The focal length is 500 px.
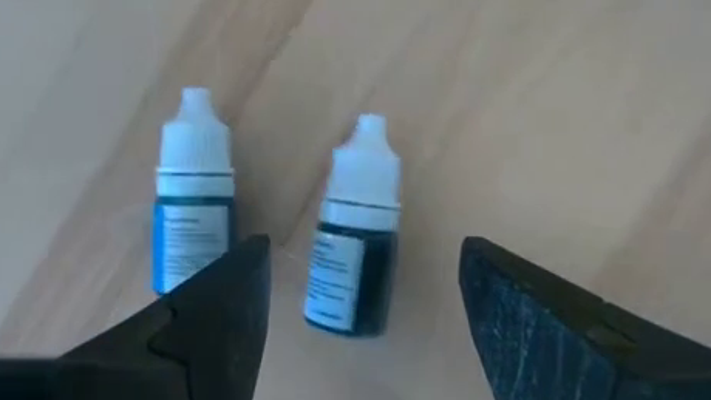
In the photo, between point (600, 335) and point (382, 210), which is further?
point (382, 210)

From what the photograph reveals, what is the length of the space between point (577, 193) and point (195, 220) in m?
0.088

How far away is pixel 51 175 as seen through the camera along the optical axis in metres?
0.127

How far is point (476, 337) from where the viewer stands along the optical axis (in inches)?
3.95

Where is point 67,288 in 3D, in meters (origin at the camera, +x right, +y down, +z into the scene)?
(-0.076, 0.023, 0.126)

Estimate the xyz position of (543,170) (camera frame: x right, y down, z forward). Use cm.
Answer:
(4.4, -0.7, 12.1)

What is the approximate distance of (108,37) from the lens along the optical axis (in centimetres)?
12.6

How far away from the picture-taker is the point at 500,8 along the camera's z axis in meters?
0.121

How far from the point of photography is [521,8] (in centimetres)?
12.1

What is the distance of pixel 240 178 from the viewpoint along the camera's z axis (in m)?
0.124

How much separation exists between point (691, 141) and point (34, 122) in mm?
163

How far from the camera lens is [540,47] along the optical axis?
0.121 meters

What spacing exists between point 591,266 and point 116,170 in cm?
11.9

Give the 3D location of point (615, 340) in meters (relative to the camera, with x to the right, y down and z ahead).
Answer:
(0.034, 0.018, 0.067)

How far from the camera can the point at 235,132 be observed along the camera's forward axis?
0.124m

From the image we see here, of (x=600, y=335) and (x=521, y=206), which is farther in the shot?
(x=521, y=206)

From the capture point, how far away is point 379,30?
122mm

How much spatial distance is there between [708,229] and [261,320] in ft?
0.336

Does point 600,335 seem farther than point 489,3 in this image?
No

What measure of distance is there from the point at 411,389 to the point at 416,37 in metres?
0.085
